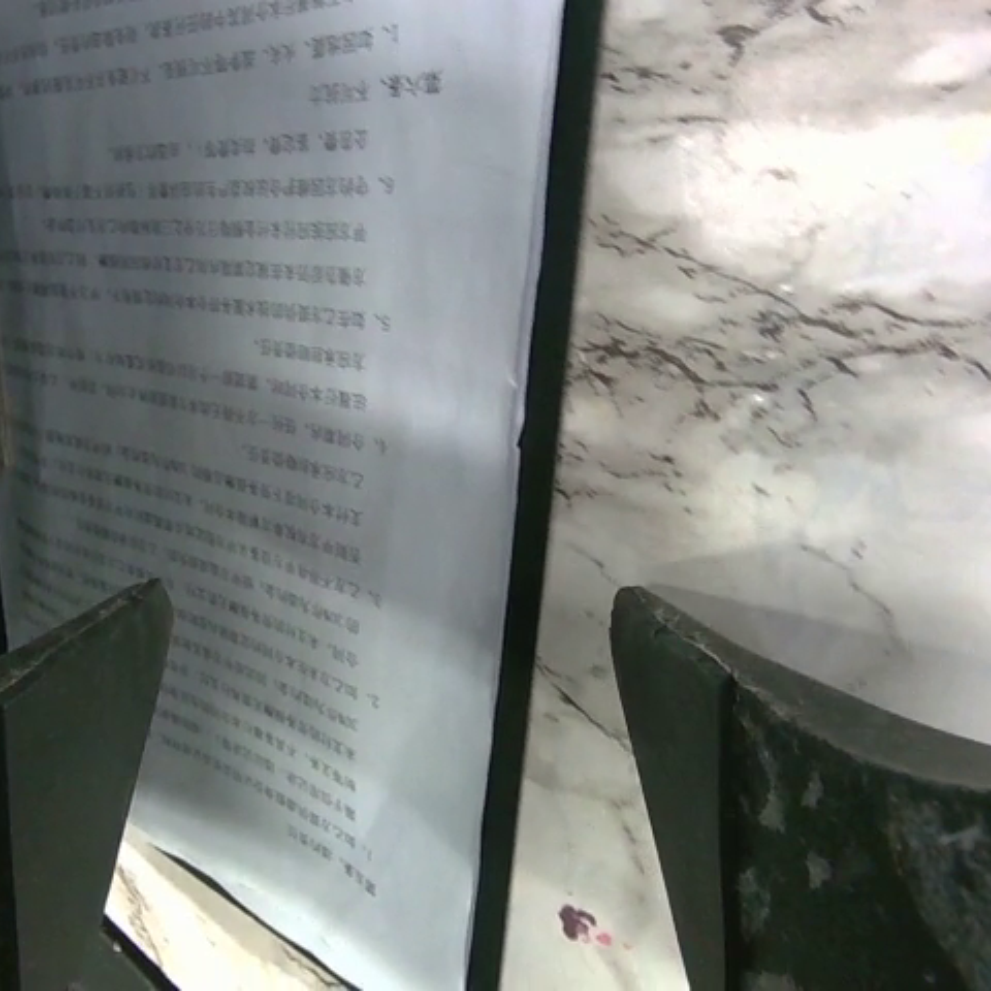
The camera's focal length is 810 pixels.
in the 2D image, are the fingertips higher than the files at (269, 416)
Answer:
No.
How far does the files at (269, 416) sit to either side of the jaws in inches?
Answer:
1.1 inches left.
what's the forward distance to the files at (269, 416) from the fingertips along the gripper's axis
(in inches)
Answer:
Approximately 2.2 inches.
